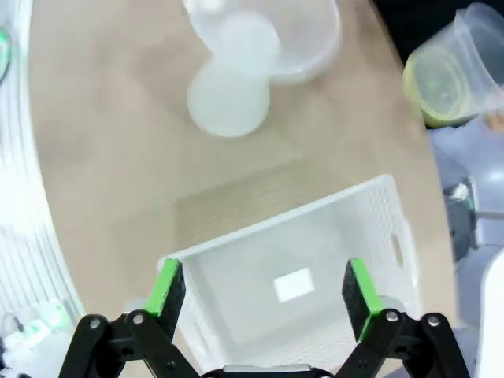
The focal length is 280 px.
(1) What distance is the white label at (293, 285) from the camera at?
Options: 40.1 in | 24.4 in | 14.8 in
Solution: 14.8 in
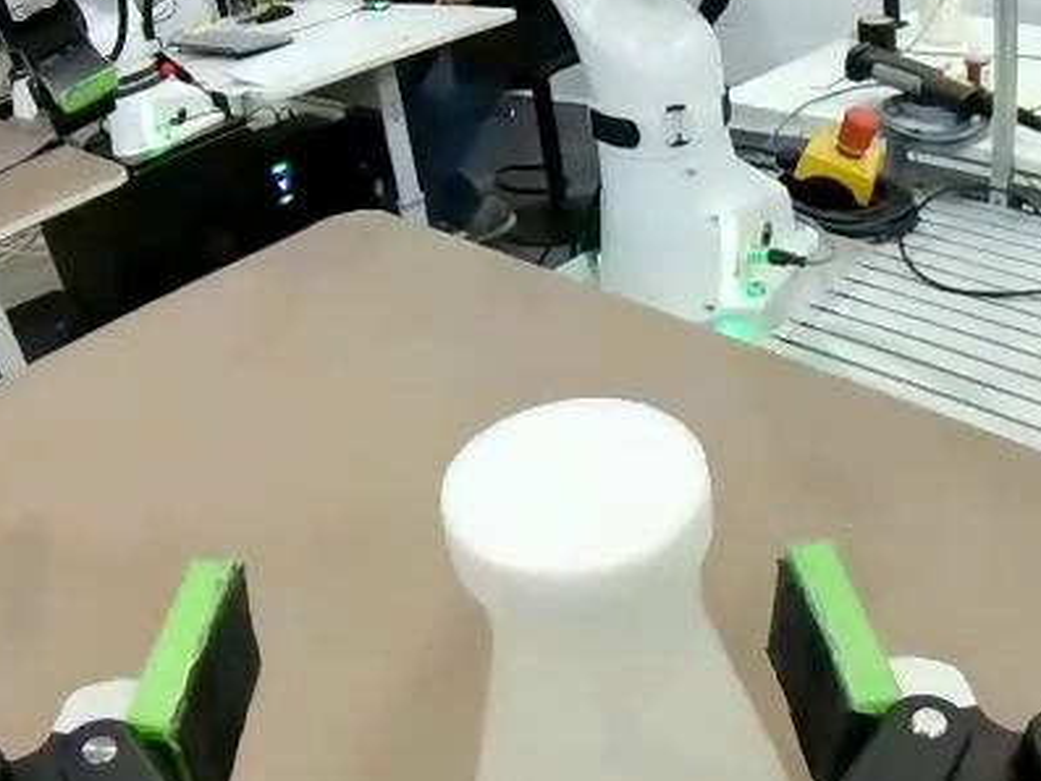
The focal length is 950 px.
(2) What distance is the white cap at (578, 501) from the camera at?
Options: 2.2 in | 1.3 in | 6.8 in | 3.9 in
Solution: 6.8 in
